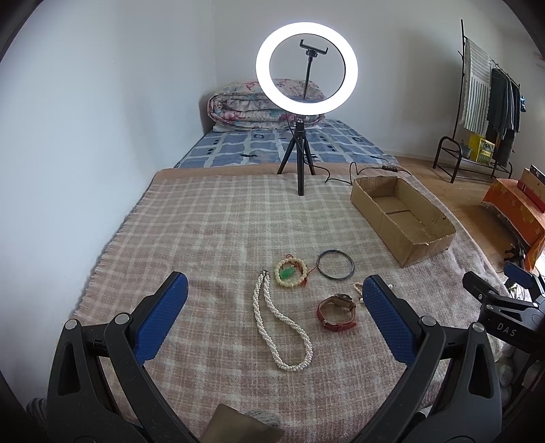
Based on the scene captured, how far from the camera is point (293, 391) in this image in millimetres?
195

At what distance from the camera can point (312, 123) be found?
124.3 centimetres

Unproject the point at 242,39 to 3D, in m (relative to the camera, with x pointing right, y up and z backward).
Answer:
(-0.252, 1.414, -1.235)

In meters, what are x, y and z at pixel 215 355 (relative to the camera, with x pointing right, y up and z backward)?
(-0.080, -0.194, -0.236)

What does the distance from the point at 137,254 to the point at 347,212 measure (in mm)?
494

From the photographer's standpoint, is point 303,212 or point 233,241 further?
point 303,212

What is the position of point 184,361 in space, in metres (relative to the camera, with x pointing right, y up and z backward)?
(-0.124, -0.204, -0.222)

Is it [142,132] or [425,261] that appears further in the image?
[142,132]

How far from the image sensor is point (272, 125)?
4.025ft

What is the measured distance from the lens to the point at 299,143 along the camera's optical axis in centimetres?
55.2

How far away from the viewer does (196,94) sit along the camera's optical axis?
1.015 m

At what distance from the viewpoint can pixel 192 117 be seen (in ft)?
3.302

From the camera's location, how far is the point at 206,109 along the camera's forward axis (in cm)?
122.2

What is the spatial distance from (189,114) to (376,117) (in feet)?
5.277

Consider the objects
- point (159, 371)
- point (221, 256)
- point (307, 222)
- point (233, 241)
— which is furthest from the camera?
point (307, 222)

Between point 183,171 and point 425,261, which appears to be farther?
point 183,171

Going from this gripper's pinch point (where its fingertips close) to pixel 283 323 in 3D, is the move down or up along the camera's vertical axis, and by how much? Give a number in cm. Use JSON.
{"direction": "down", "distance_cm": 12.5}

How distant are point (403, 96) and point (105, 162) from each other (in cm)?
222.2

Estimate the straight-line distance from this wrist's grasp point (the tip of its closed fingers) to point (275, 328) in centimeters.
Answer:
19.3

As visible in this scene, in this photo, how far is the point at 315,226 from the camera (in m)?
0.458

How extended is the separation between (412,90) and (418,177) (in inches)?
35.10

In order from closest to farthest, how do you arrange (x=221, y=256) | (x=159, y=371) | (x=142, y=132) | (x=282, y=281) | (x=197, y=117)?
(x=159, y=371)
(x=282, y=281)
(x=221, y=256)
(x=142, y=132)
(x=197, y=117)

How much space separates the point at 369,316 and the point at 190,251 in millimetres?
346

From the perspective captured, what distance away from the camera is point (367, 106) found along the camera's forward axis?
1580 millimetres

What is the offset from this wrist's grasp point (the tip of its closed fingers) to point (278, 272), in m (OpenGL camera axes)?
(0.010, -0.066, -0.227)

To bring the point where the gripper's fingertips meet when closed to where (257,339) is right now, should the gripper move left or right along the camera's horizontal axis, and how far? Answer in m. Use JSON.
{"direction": "left", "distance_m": 0.023}

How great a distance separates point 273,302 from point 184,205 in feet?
1.174
